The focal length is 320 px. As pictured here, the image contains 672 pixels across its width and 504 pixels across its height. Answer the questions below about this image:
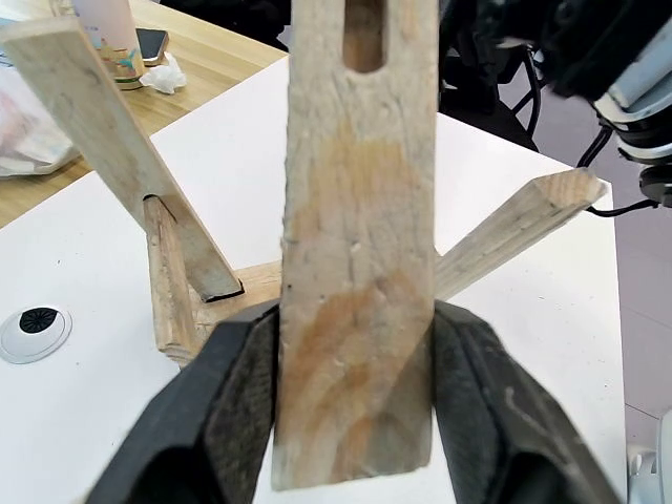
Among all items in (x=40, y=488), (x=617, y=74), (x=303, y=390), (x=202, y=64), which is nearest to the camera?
(x=303, y=390)

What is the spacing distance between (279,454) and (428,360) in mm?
44

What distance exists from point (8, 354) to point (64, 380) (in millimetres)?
58

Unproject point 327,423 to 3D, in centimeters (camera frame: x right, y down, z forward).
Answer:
(-0.5, 3.7, 8.0)

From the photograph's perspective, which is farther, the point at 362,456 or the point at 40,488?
the point at 40,488

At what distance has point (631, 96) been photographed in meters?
0.197

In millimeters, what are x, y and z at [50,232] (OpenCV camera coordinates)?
(-326, -49, 350)

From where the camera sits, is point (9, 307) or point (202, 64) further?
point (202, 64)

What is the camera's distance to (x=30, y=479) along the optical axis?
23.5 centimetres

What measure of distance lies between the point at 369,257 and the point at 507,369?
0.039 meters

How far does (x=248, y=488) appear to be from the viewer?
0.069 m

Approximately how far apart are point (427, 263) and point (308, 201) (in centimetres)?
3.4

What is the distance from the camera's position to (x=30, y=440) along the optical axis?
0.814 feet

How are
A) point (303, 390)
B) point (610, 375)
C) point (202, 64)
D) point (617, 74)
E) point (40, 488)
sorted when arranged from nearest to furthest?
point (303, 390) → point (617, 74) → point (40, 488) → point (610, 375) → point (202, 64)

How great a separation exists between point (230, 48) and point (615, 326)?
819 mm

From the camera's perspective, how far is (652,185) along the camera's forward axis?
0.240m

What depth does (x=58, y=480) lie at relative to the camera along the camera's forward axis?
23.8cm

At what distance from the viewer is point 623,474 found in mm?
312

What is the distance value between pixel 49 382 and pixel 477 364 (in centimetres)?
36.0

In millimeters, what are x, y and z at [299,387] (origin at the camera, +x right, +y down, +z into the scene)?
(-11, 28, 79)

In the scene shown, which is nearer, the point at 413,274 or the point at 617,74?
the point at 413,274

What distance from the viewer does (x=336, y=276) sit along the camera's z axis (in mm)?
80

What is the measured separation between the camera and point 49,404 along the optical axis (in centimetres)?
26.4
